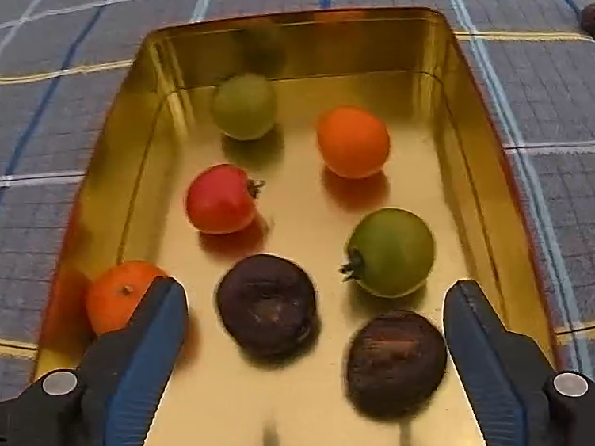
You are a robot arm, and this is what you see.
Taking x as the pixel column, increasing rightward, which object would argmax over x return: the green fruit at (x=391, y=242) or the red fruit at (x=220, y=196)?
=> the green fruit
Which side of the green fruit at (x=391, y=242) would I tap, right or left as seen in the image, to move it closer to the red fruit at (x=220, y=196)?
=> right
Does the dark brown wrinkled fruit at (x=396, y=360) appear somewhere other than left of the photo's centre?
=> yes
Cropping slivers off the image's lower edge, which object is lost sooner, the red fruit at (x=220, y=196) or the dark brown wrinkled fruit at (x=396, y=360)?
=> the dark brown wrinkled fruit
